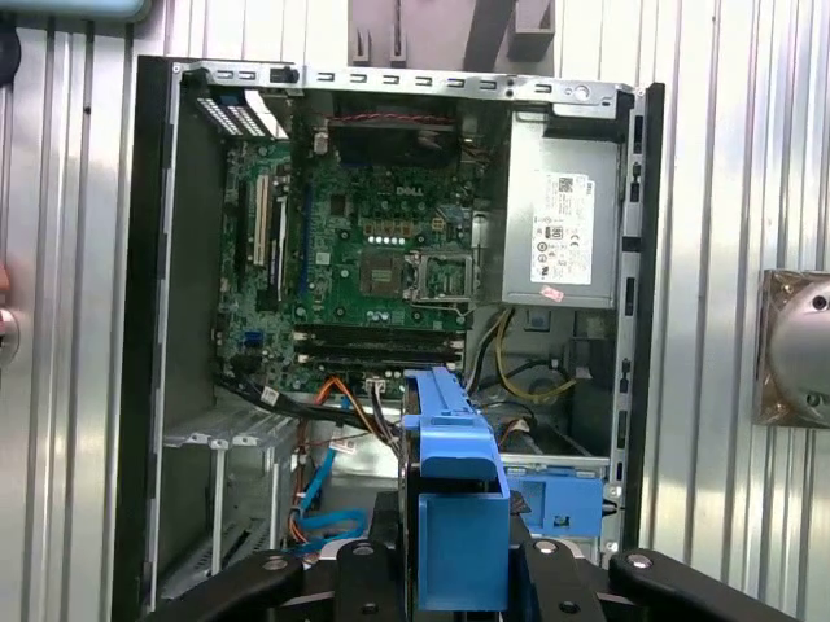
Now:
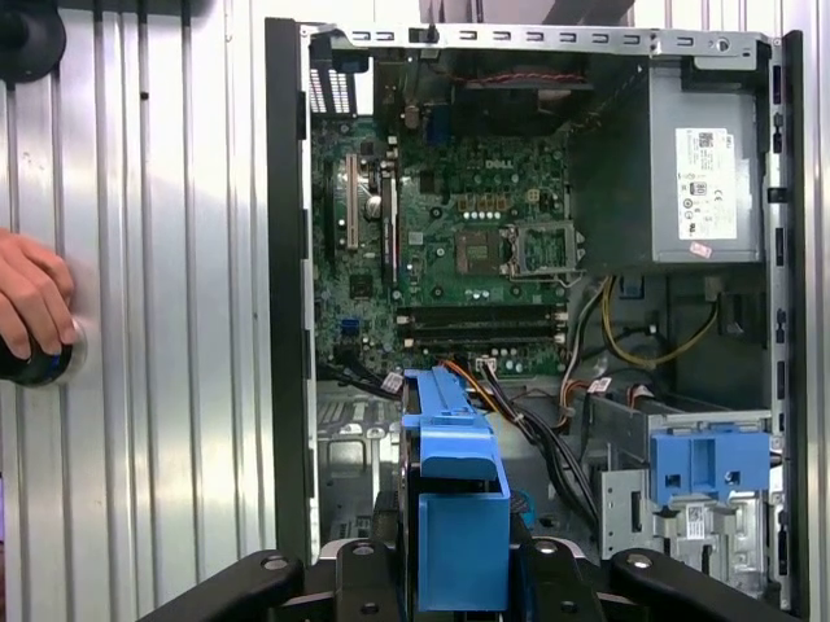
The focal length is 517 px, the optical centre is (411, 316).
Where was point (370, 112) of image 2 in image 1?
[286, 136]
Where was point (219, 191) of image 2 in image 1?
hidden
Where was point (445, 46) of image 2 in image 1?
[303, 86]
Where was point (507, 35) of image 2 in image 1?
[364, 78]
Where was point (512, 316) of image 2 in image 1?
[410, 340]
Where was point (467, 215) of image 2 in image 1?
[372, 239]
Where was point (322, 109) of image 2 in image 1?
[238, 132]
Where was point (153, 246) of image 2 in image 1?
[85, 250]
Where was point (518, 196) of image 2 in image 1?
[426, 223]
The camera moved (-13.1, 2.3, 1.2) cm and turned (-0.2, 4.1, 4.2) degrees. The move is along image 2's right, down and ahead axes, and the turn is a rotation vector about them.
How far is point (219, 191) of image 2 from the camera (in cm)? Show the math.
Same point in image 1: hidden, so can't triangulate
Depth by eye ≈ 48.9 cm
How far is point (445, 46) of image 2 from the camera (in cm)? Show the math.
Same point in image 1: (303, 86)
Lens distortion: small
Without the rotation = (303, 86) rotated by (0.2, -4.1, -4.2) degrees = (246, 90)
Parallax in x = 246 − 445 = -199 px
Pixels from centre = 246 − 411 = -165 px
Depth = (focal length × move right − pixels from centre × move ahead) / parallax = (517 × (-13.1) − (-165) × 1.2) / (-199) = (-6772.7 − (-198)) / (-199) = -6574.7 / (-199) = 33.0 cm
